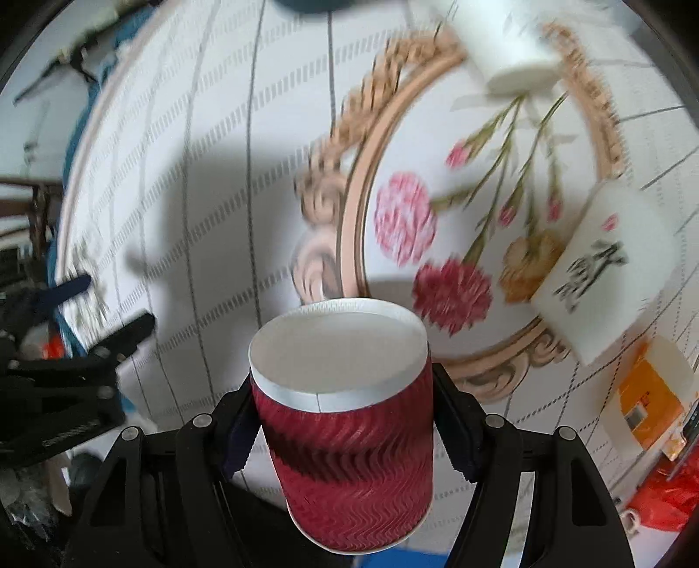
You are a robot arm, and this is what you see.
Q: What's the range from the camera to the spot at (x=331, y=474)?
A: 68 mm or so.
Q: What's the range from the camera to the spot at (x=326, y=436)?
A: 65 mm or so.
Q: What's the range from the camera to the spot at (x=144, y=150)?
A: 175 mm or so.
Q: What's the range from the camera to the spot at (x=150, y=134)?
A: 172 mm or so.
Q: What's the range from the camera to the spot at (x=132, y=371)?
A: 213 mm or so.
